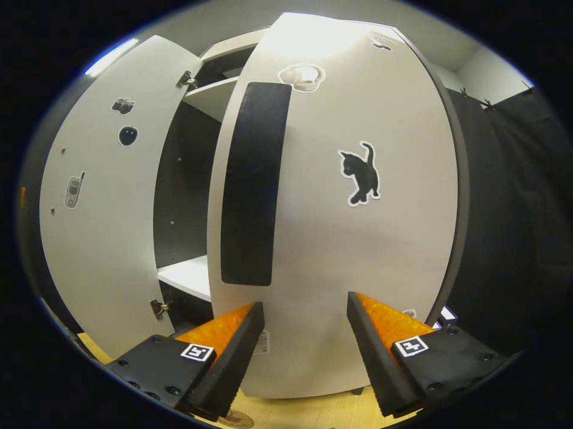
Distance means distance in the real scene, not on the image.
(1) how far between pixel <298, 170> and pixel <348, 238>
Roughly is fine.
Solution: 3 in
(2) Which is farther out, pixel <210, 88> or pixel <298, 170>?
Solution: pixel <210, 88>
(3) I'd like the distance from the camera to pixel <348, 238>. Roughly is fine.
Solution: 6 in
(4) What's the depth to pixel <148, 215>? Roughly is fine.
Solution: 12 in
(5) Taking pixel <371, 204> as the reference, how far behind it is pixel <171, 115> in depth? Roughly is fine.
Solution: 6 in
(6) Report the depth value at pixel <310, 200>. Roughly is fine.
Solution: 6 in
(7) Give me the direct distance from pixel <171, 115> to pixel <148, 215>. Roughly is fine.
Solution: 9 in
